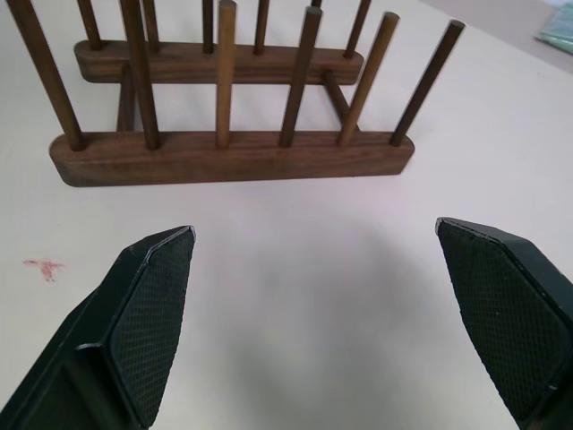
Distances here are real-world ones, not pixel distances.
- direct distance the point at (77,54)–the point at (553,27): 53.6 cm
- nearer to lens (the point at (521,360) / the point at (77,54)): The point at (521,360)
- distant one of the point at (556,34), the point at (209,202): The point at (556,34)
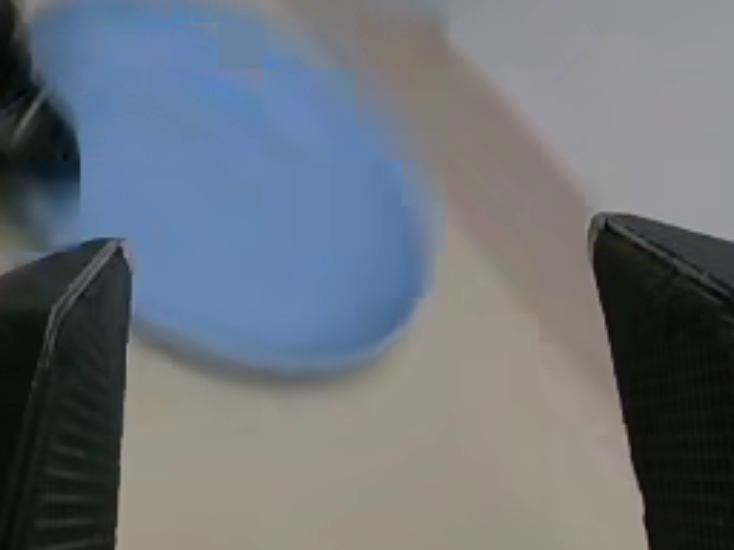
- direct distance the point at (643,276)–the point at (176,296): 31.4 cm
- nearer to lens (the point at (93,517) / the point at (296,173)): The point at (93,517)
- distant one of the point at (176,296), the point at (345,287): The point at (345,287)
